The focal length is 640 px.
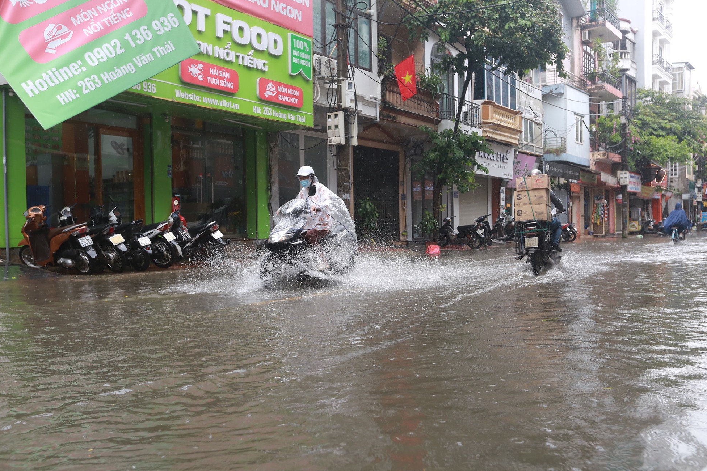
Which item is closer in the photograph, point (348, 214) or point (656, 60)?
point (348, 214)

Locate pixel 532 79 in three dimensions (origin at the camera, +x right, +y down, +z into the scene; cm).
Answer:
(982, -856, 3487)

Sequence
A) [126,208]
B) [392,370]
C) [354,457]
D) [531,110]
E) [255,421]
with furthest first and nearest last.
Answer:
[531,110], [126,208], [392,370], [255,421], [354,457]

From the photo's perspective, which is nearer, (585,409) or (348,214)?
(585,409)

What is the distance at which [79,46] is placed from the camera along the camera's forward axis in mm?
11049

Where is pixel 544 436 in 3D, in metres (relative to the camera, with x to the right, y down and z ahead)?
(0.85, 0.89, 2.82)

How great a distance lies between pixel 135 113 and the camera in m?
14.2

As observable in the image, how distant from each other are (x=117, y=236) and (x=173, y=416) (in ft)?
28.9

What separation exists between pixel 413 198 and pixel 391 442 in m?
21.4

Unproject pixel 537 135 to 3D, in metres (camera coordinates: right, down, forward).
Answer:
(9.68, -5.26, 33.50)

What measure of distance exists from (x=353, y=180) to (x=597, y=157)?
23737 mm

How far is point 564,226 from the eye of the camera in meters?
14.4

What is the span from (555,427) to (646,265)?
11357 millimetres

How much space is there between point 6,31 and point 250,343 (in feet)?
27.9

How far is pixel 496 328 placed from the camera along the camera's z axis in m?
5.53

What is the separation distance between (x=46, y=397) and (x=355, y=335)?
2425mm

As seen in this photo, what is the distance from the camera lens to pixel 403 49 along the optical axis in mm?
22283

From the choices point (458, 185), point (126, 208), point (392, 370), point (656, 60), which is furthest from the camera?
point (656, 60)

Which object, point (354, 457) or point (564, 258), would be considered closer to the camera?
point (354, 457)

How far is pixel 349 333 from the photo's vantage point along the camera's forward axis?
5.33m

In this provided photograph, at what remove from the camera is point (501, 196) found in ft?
99.5

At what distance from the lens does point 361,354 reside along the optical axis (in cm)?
450

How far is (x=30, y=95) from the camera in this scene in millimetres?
10276
